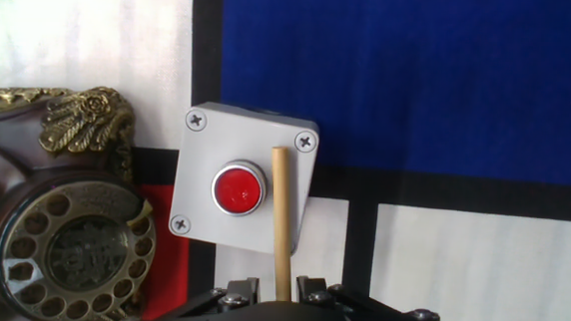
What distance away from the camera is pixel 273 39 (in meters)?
0.311

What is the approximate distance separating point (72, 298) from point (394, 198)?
0.714ft

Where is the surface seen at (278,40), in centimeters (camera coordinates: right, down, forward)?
(-0.5, -8.3, 31.1)

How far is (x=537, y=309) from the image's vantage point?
1.101ft

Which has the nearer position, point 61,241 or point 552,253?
point 61,241

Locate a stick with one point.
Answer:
[282,220]

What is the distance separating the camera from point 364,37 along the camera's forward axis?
0.307m

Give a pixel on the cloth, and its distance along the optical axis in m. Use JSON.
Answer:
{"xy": [411, 76], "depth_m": 0.310}

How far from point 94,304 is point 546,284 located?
0.311 meters

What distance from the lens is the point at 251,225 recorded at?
251 mm

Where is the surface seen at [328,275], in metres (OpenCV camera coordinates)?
(0.033, 0.087, 0.341)

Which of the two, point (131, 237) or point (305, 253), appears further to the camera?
point (305, 253)

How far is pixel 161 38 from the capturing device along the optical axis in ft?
1.036

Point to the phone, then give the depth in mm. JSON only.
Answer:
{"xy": [57, 235], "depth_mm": 246}

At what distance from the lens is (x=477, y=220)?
326 mm

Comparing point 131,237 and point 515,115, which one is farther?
point 515,115

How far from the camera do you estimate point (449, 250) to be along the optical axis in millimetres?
332

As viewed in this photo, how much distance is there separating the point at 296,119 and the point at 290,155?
2.16 inches

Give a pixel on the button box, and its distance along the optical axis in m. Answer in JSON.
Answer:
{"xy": [245, 175], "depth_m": 0.233}

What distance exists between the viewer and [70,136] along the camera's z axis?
27.9cm

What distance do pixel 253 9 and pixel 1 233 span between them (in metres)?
0.203
